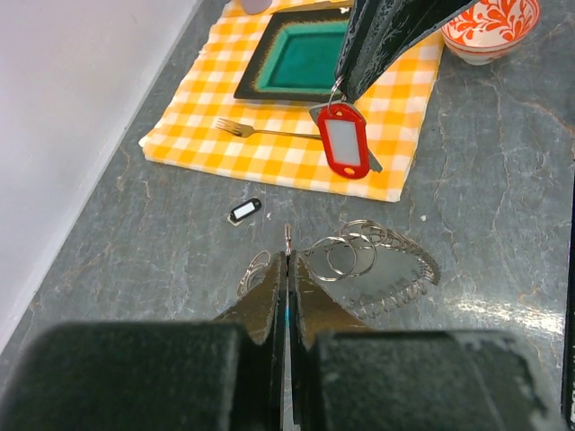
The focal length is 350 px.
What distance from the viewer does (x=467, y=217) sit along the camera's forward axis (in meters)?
0.411

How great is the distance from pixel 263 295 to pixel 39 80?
640mm

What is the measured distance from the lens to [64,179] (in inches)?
23.81

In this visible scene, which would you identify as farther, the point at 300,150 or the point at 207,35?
the point at 207,35

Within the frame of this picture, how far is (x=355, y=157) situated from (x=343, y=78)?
1.56 inches

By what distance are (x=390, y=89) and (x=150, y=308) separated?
1.527 feet

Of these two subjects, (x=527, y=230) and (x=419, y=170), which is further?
(x=419, y=170)

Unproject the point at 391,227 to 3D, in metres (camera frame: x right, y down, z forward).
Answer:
(0.121, 0.014, 0.434)

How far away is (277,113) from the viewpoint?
562mm

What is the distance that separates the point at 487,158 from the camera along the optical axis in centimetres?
43.4

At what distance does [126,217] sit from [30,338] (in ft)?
0.740

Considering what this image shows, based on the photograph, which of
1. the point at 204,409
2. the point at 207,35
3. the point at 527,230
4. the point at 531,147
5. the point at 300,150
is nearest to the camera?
the point at 204,409

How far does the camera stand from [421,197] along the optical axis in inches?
17.25

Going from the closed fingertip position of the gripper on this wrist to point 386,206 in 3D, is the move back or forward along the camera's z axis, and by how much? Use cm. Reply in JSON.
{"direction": "forward", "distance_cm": 29.7}

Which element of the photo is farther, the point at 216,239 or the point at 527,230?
the point at 216,239

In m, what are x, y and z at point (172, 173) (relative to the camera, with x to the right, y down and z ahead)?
(-0.198, -0.071, 0.581)

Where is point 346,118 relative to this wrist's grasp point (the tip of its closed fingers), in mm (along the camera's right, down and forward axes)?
(25, -61, 3)

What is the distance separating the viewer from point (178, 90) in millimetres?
664

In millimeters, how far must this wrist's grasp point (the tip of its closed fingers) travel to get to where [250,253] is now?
333

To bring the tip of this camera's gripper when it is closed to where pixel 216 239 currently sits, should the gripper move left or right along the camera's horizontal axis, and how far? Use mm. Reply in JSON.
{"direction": "left", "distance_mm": 106}

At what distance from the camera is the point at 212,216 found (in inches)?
20.47

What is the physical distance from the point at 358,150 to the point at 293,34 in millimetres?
540

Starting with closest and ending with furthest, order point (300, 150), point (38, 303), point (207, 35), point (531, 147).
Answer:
point (531, 147) → point (300, 150) → point (38, 303) → point (207, 35)

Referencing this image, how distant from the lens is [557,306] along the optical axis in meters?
0.349

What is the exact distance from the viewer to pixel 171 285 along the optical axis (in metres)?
0.492

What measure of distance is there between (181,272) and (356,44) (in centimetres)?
42.9

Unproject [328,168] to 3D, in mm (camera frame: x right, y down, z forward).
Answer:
(49, -67, 488)
